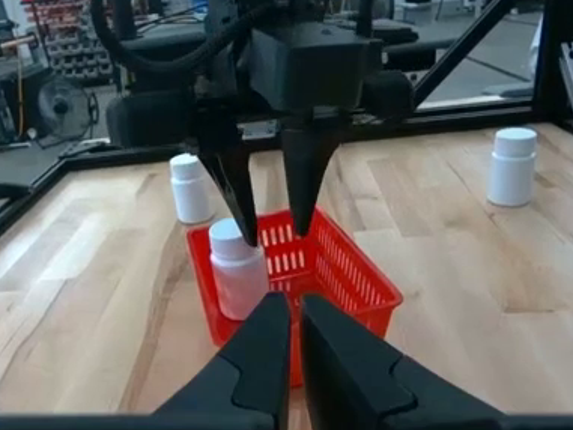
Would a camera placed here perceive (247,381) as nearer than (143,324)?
Yes

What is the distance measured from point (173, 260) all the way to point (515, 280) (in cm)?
30.6

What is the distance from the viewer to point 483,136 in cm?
71.0

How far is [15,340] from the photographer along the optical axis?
386mm

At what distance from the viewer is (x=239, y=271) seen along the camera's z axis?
1.196 feet

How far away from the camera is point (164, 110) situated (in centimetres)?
26.2

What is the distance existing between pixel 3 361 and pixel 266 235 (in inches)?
9.26

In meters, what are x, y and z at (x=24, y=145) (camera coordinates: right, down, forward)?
(-1.922, -0.513, 3.433)

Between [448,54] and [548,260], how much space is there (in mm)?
416

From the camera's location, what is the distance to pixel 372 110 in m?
0.32

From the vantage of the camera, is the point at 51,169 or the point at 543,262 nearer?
the point at 543,262

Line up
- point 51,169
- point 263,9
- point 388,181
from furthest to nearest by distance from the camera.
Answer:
point 51,169 > point 388,181 > point 263,9

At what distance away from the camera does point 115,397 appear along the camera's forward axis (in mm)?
328

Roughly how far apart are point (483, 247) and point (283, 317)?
1.307 feet

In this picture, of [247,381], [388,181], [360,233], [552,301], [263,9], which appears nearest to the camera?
[247,381]

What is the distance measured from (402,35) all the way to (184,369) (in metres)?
1.00

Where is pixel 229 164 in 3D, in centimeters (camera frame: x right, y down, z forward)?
(-3.5, -3.0, 29.0)

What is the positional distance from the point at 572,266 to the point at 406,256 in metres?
0.13

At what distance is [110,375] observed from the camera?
1.138 feet

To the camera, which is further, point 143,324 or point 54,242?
point 54,242

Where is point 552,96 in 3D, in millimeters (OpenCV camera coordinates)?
(380, -169, 731)

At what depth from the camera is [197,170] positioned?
0.53m

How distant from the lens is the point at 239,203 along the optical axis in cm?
30.5
